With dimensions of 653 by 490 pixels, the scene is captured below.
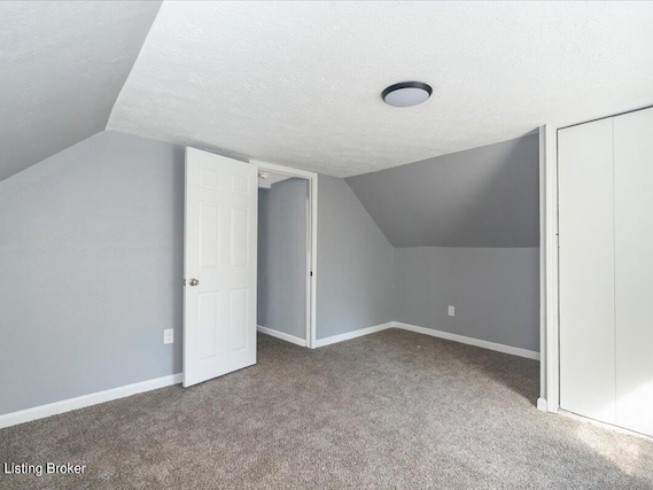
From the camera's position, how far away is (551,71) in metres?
1.72

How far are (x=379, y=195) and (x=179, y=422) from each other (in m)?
3.16

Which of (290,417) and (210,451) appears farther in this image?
(290,417)

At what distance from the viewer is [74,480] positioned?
1673mm

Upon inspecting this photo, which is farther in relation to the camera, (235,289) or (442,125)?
(235,289)

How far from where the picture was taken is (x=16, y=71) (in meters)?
1.21

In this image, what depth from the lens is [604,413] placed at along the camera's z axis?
2.23 m

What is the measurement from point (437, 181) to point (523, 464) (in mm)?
2557

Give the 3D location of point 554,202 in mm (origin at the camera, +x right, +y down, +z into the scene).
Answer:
(1651, -306, 2431)

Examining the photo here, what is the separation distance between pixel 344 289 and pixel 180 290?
2.05 meters

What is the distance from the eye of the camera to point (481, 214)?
3662 mm

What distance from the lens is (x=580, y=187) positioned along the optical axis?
2340 mm

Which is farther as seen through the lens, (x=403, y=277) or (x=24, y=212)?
(x=403, y=277)

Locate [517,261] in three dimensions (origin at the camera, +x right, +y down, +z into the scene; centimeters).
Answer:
(216, 18, 381)

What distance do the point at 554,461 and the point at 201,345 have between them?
2.59m

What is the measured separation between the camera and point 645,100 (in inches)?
79.8

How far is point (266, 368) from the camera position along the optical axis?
3.25m

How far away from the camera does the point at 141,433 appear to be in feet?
6.88

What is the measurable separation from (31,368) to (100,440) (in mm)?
755

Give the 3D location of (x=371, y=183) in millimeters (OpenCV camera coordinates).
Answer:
(548, -760, 4113)

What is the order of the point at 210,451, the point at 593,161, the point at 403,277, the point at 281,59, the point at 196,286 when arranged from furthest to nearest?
the point at 403,277 → the point at 196,286 → the point at 593,161 → the point at 210,451 → the point at 281,59

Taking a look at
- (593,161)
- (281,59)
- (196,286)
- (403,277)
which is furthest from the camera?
(403,277)

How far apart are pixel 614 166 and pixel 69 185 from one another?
3.75m
